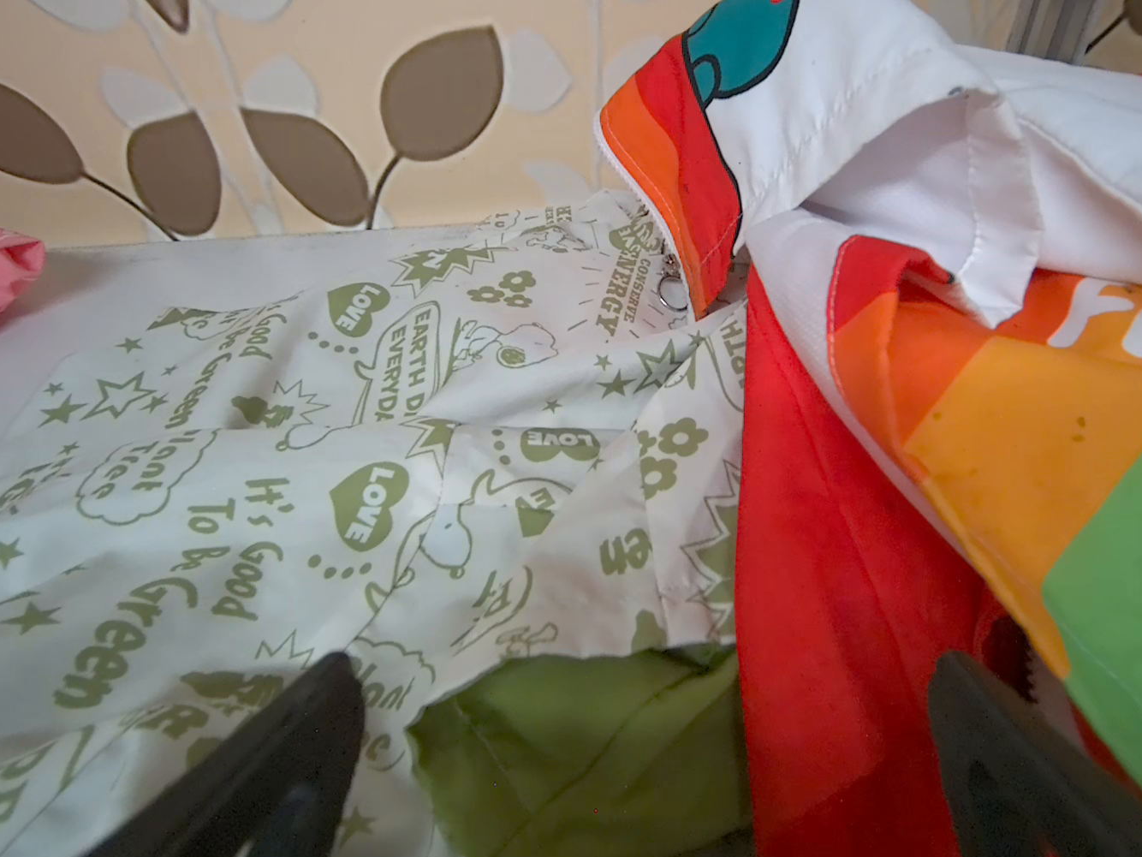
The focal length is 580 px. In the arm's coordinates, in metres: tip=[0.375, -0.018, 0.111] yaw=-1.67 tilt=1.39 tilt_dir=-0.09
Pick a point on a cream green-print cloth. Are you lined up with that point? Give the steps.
Cream green-print cloth: pixel (418, 464)
Where the gripper would land if it went straight down: (638, 816)
Error right in the picture ≈ -0.079 m
Error up in the picture ≈ 0.100 m
Picture right, in the arm's axes = (cos(yaw), sin(yaw)) = (cos(-1.67), sin(-1.67)) = (-0.099, -0.995)
Picture up, in the arm's axes = (-sin(yaw), cos(yaw)) = (0.995, -0.099)
Move = error right × picture right + error up × picture up = -0.079 × (-0.099, -0.995) + 0.100 × (0.995, -0.099) = (0.107, 0.069) m
Target = tip + move = (0.375, -0.018) + (0.107, 0.069) = (0.482, 0.051) m
Length of the move = √(0.107² + 0.069²) = 0.127 m
Lined up (within 0.02 m)? 0.127 ≥ 0.02, so no
